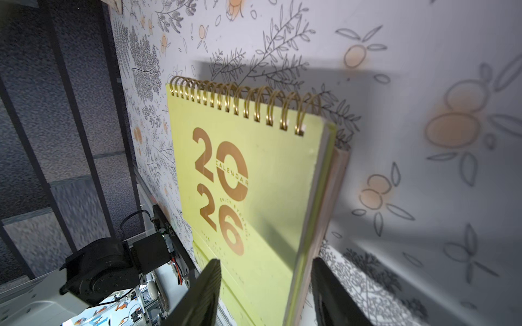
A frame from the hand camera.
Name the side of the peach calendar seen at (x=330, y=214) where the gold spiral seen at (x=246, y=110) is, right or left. Left.
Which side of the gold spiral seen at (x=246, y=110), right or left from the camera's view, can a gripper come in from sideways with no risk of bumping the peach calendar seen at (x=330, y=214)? Left.
